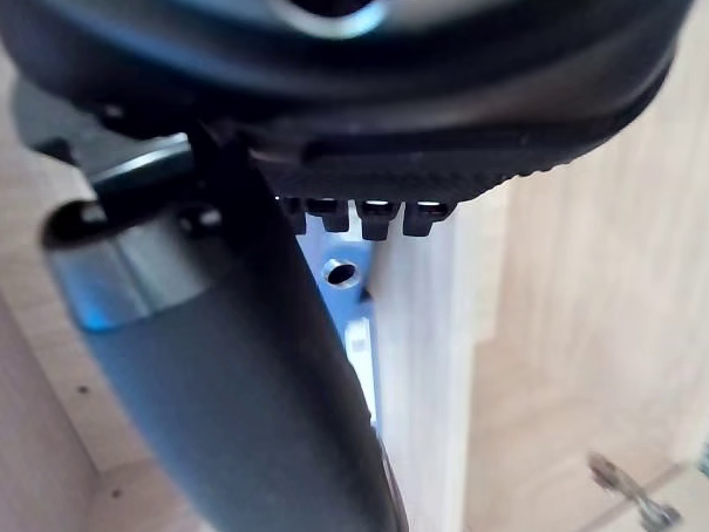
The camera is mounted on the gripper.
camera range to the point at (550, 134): 6.4 cm
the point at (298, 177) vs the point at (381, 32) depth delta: 3.1 cm
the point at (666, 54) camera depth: 6.0 cm
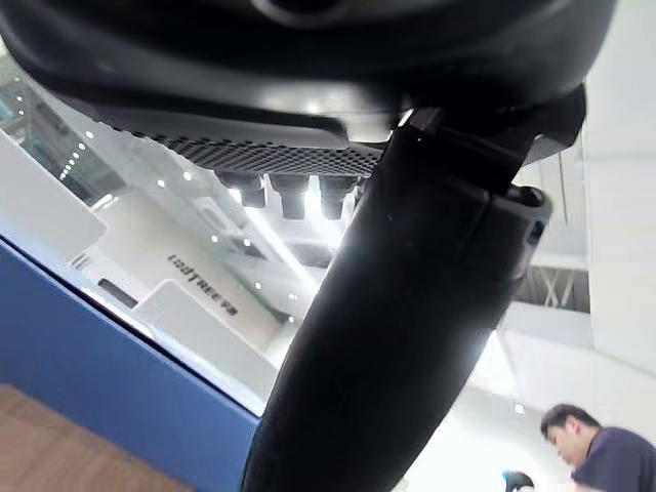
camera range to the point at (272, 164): 8.4 cm
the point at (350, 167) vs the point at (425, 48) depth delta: 5.4 cm
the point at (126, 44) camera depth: 3.9 cm
